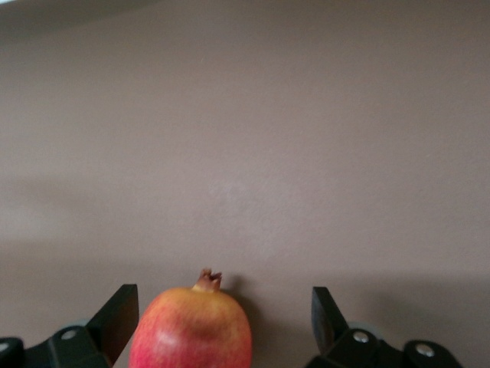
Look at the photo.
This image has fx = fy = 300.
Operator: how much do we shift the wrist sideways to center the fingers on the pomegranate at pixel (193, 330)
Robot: left: 2.0 centimeters
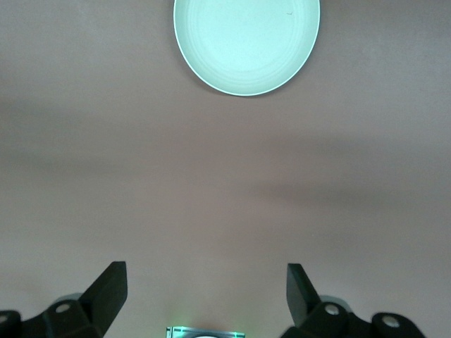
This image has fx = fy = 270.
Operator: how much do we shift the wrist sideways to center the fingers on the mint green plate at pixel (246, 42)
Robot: right: 4.5 centimeters
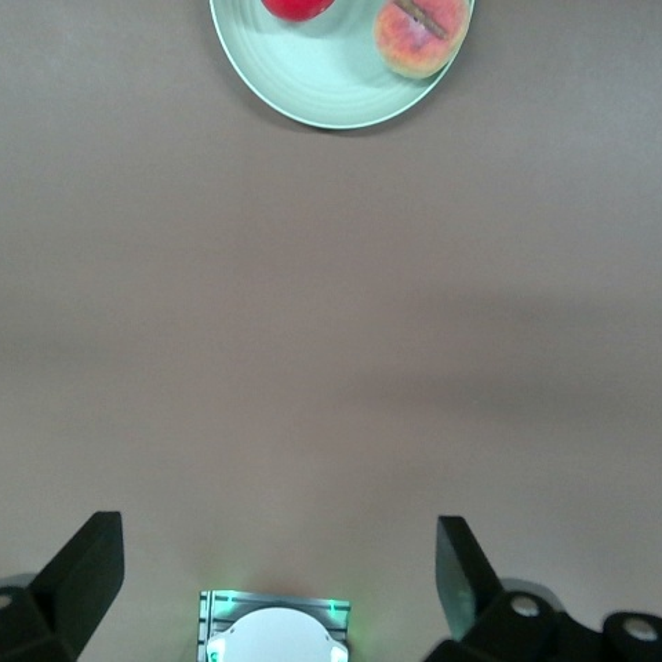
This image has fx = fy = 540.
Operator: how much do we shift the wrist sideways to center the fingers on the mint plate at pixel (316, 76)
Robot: right: 1.2 centimeters
